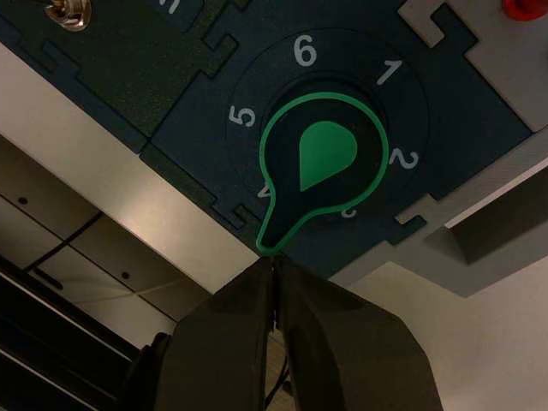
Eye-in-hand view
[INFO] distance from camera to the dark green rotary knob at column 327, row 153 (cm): 11.9
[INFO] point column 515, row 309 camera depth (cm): 27.1
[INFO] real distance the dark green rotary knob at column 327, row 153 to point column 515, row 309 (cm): 23.7
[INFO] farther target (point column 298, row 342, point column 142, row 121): point column 142, row 121
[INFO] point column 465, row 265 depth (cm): 15.5
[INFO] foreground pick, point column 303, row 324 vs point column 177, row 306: point column 303, row 324
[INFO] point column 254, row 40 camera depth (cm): 12.4
